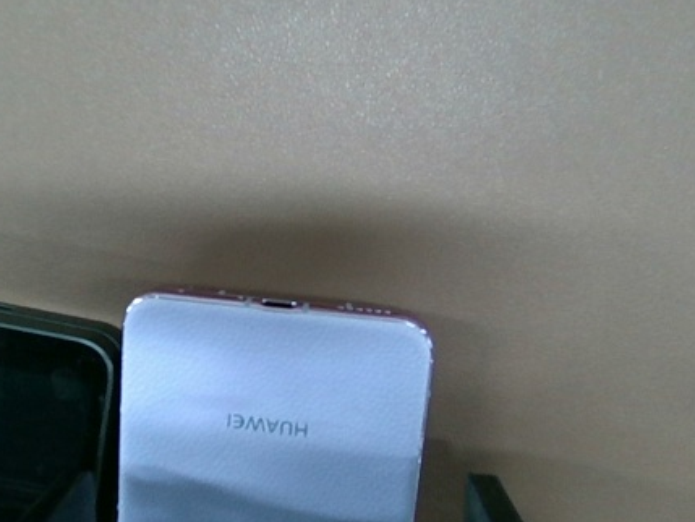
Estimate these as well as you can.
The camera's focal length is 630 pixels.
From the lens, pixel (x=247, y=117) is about 15.3 cm away.
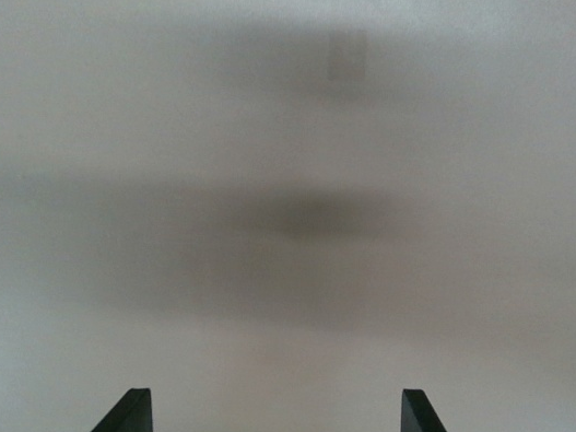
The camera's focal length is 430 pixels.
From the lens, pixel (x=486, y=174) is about 29.0 cm away.
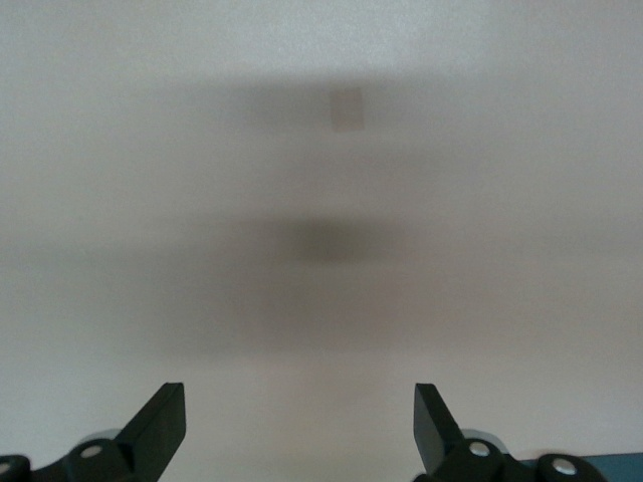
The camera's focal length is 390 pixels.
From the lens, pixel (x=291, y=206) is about 31.4 cm away.
